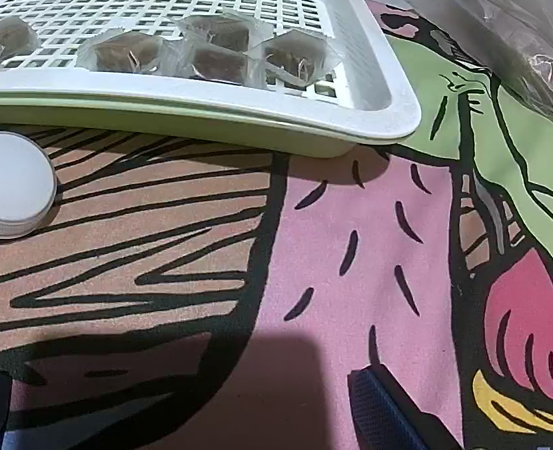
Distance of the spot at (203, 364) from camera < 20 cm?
yes
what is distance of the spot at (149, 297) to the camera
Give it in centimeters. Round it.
12 cm or so.
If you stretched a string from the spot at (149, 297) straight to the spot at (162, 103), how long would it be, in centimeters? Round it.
My estimate is 7 cm.
